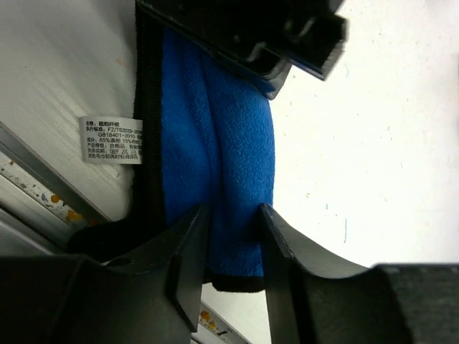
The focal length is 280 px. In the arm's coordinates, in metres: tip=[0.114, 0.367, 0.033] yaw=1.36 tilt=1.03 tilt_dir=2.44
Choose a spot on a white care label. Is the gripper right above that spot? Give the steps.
White care label: pixel (110, 139)
Going straight down, the gripper lands at: (232, 210)
Error right in the picture ≈ -0.056 m
Error up in the picture ≈ 0.035 m
Picture right, in the arm's axes = (cos(yaw), sin(yaw)) = (cos(1.36), sin(1.36)) = (0.209, 0.978)
Picture up, in the arm's axes = (-sin(yaw), cos(yaw)) = (-0.978, 0.209)
Move = error right × picture right + error up × picture up = -0.056 × (0.209, 0.978) + 0.035 × (-0.978, 0.209) = (-0.046, -0.047) m
New position = tip + move = (0.114, 0.367) + (-0.046, -0.047) = (0.068, 0.320) m
Length of the move = √((-0.046)² + (-0.047)²) = 0.066 m
Lined up (within 0.02 m)? 0.066 ≥ 0.02, so no
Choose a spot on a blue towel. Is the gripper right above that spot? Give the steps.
Blue towel: pixel (217, 139)
Going straight down, the gripper lands at: (232, 210)
Error right in the picture ≈ -0.012 m
Error up in the picture ≈ 0.036 m
Picture right, in the arm's axes = (cos(yaw), sin(yaw)) = (cos(1.36), sin(1.36)) = (0.209, 0.978)
Picture up, in the arm's axes = (-sin(yaw), cos(yaw)) = (-0.978, 0.209)
Move = error right × picture right + error up × picture up = -0.012 × (0.209, 0.978) + 0.036 × (-0.978, 0.209) = (-0.038, -0.004) m
New position = tip + move = (0.114, 0.367) + (-0.038, -0.004) = (0.076, 0.363) m
Length of the move = √((-0.038)² + (-0.004)²) = 0.038 m
Lined up (within 0.02 m)? 0.038 ≥ 0.02, so no
